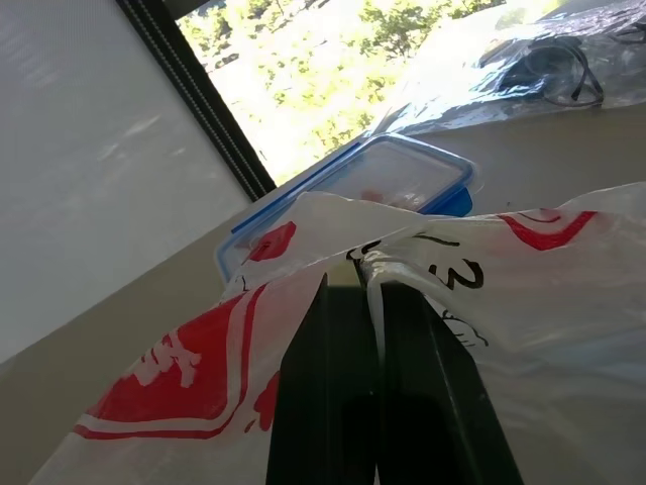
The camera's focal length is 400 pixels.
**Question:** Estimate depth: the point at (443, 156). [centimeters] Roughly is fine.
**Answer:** Estimated at 32 centimeters.

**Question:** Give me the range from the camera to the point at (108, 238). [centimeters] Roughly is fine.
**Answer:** The point at (108, 238) sits about 67 centimeters away.

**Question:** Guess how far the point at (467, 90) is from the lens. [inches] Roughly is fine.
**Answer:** Estimated at 19 inches.

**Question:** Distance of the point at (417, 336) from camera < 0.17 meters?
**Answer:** Yes.

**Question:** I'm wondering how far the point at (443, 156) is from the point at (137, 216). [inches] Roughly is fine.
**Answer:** 22 inches or so.

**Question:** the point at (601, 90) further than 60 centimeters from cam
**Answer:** No.

